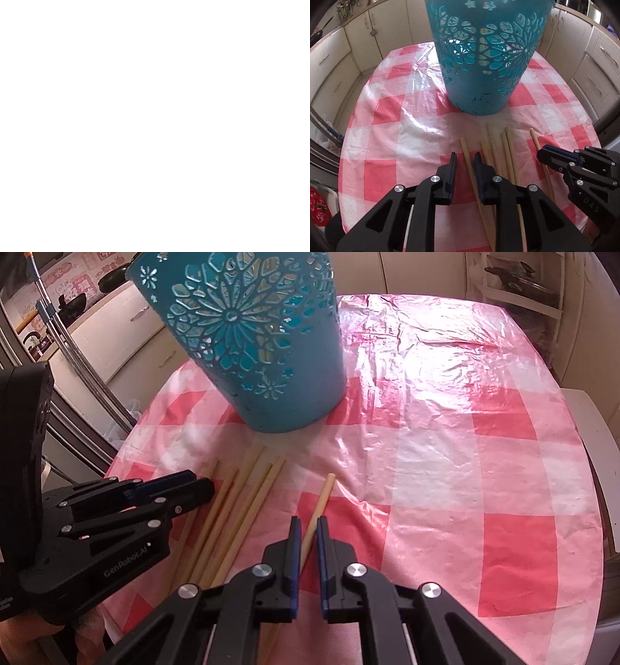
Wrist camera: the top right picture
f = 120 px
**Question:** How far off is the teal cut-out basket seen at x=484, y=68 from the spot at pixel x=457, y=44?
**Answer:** 3.1 centimeters

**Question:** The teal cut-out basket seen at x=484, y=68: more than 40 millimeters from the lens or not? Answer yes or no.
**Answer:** yes

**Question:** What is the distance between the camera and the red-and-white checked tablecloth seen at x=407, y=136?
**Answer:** 14.0 centimeters

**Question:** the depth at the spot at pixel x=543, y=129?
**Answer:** 14.9 centimeters

